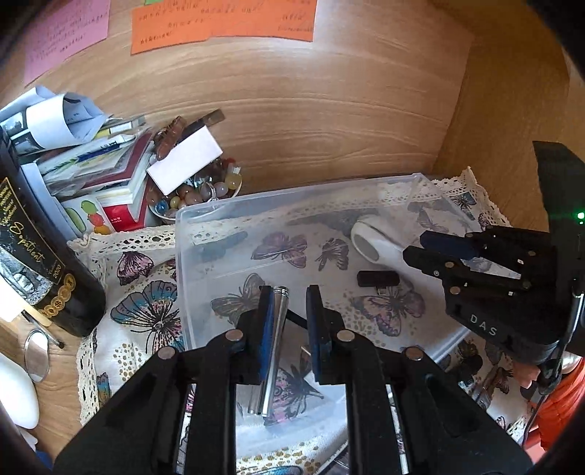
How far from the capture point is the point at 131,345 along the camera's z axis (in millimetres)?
133

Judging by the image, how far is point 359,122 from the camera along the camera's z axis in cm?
29.3

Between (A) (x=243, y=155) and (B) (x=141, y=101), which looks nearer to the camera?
(B) (x=141, y=101)

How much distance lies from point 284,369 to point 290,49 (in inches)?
12.45

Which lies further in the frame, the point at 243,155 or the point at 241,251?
the point at 243,155

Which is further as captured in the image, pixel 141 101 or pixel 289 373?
pixel 141 101

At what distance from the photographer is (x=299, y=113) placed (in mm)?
259

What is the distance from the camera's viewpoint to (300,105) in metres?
0.251

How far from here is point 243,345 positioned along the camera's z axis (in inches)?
2.92

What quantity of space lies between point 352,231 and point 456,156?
322mm

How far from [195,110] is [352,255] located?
24.2 cm

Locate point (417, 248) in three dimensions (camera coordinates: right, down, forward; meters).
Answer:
(0.099, 0.010, 0.159)

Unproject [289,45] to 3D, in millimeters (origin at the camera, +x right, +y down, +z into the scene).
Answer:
(-3, -219, 188)

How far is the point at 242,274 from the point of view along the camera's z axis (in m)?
0.201

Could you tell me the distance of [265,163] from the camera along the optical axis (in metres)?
0.298

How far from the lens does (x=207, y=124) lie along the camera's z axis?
20.8cm

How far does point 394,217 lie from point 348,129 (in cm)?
14.3

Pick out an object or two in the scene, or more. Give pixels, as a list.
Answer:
- shiny metal tube [273, 340]
- wine bottle [33, 256]
- clear plastic bin [182, 256]
